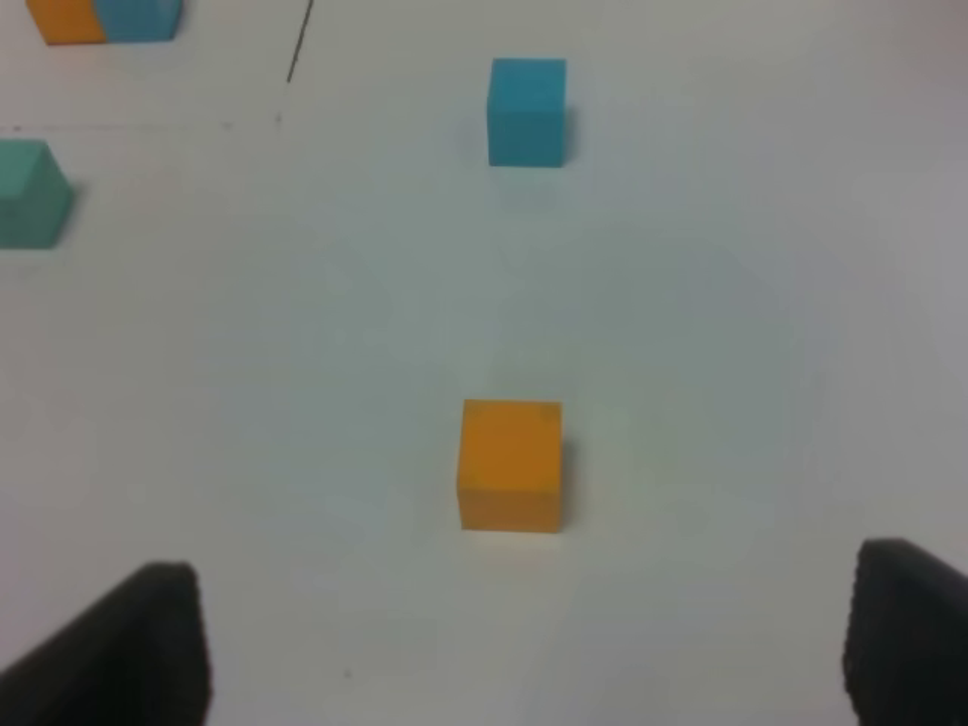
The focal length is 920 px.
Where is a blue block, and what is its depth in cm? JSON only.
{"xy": [525, 99], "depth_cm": 48.4}
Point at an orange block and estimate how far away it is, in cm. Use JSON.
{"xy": [508, 469], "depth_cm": 35.6}
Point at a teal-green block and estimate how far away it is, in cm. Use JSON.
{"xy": [35, 189], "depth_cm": 46.9}
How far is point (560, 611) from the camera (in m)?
0.362
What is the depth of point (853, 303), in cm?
44.8
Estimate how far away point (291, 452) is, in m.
0.407
